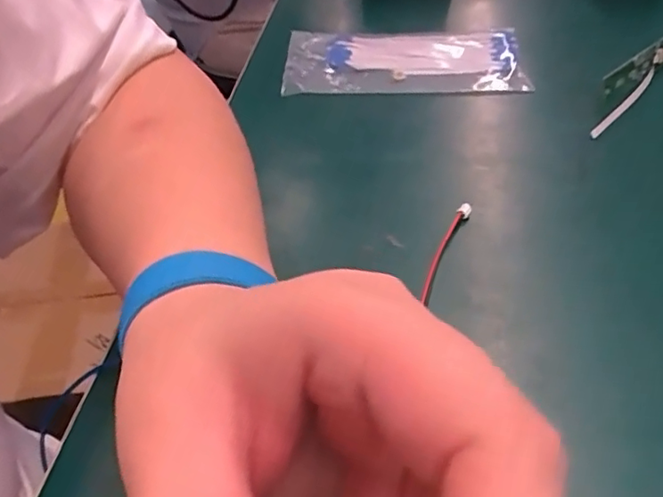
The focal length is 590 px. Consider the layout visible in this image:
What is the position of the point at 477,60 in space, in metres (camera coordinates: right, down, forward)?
(0.100, -0.130, 0.404)

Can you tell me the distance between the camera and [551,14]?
0.484 metres

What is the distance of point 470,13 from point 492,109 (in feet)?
0.606

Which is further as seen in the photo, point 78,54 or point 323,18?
point 323,18

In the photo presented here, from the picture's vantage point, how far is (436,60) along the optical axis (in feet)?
1.305

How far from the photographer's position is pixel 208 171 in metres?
0.233

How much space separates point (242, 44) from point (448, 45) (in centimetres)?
53.9

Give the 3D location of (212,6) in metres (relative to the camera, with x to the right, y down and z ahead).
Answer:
(-0.167, -0.339, 0.823)

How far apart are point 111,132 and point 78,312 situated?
1.922 feet

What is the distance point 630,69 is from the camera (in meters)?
0.352

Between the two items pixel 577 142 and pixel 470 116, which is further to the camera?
pixel 470 116

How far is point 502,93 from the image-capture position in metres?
0.373

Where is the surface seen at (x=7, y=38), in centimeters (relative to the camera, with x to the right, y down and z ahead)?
(-12.0, -7.8, 21.8)

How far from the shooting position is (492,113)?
356 millimetres

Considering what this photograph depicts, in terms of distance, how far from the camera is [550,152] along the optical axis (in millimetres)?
326

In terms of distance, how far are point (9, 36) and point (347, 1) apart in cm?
35.4

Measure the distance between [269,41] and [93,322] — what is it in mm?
421

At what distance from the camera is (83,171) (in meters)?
0.257

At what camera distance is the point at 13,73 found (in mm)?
222

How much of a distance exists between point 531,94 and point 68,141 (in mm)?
264

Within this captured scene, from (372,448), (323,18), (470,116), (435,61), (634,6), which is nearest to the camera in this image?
(372,448)

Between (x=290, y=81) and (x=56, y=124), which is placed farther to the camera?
(x=290, y=81)

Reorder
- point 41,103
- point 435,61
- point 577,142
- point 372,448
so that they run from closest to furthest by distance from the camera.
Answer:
point 372,448
point 41,103
point 577,142
point 435,61
